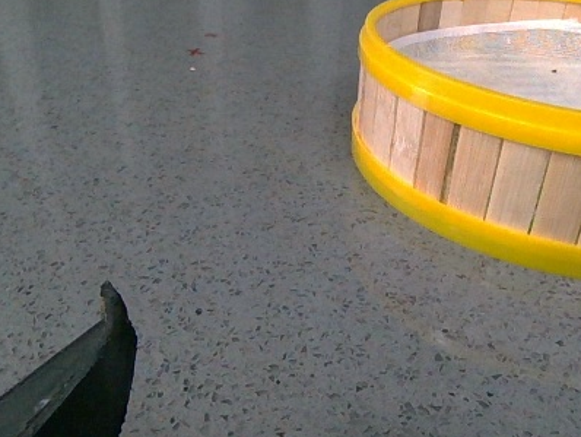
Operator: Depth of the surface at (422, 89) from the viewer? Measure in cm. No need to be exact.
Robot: About 23cm
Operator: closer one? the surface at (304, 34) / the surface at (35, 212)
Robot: The surface at (35, 212)
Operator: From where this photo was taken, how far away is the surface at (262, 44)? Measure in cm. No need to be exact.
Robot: About 49cm
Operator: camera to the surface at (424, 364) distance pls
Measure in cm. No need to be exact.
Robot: About 19cm
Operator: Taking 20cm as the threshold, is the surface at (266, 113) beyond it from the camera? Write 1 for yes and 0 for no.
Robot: 1
